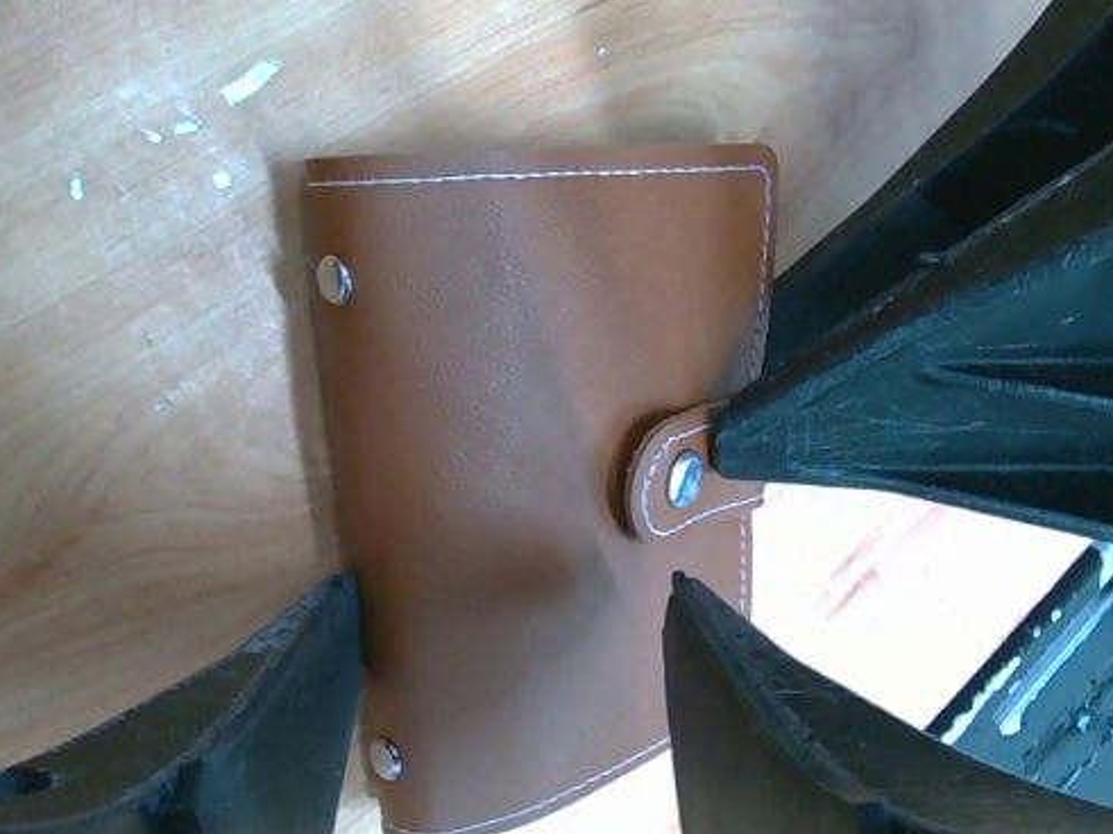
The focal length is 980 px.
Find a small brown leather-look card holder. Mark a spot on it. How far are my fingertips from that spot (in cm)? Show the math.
Where the fingertips would meet: pixel (511, 596), depth ≈ 14.9 cm
Small brown leather-look card holder: pixel (540, 277), depth ≈ 13.6 cm
Forward = object depth - fingertip depth = 13.6 - 14.9 = -1.3 cm
Right of the fingertips ≈ 0.4 cm
Down from the fingertips ≈ -4.6 cm
Straight-line distance = sqrt(forward^2 + right^2 + down^2) = sqrt((-1.3)^2 + 0.4^2 + (-4.6)^2) = 4.8 cm
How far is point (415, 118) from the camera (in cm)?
14.2
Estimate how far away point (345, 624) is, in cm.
12.8
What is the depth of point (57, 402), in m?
0.124
